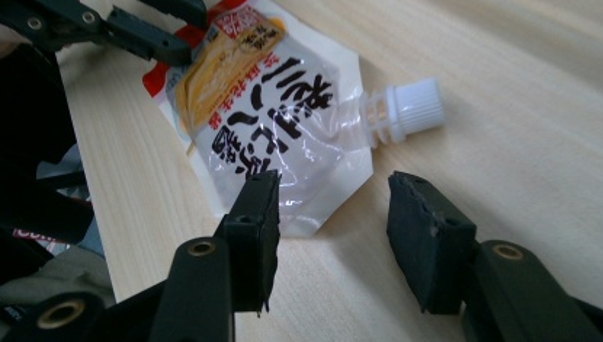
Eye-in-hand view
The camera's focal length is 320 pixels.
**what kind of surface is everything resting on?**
it's a light wood-grain tabletop.

**Point [513, 214] and point [352, 147]: which of them is farther from the lens? Answer in a sentence.**
Point [352, 147] is more distant.

**Give the depth of point [500, 104] relative to the camera. Answer in a sentence.**
I'd estimate 11.3 centimeters.

**How much farther from the camera is point [272, 76] than the cap at [413, 106]? Tell me briefly.**
Around 3.1 centimeters deeper.

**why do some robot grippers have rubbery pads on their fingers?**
the pads add friction so things are less likely to slip out.

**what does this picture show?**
a plastic pouch with a white screw cap and asian writing on it lies on a pale wooden surface, with black gripper fingers in the foreground.

**Of point [19, 18] and point [487, 98], which has the smaller depth? Answer in a sentence.**
That's point [487, 98].

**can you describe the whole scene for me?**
a pair of black gripper jaws reaches in from the bottom of the view over a light wood-grain table. between and beyond them is a shiny pouch with bold dark characters, some red and yellow printing and a white cap. another black mechanical part is at the top left, and the area past the table's left edge is dark and cluttered.

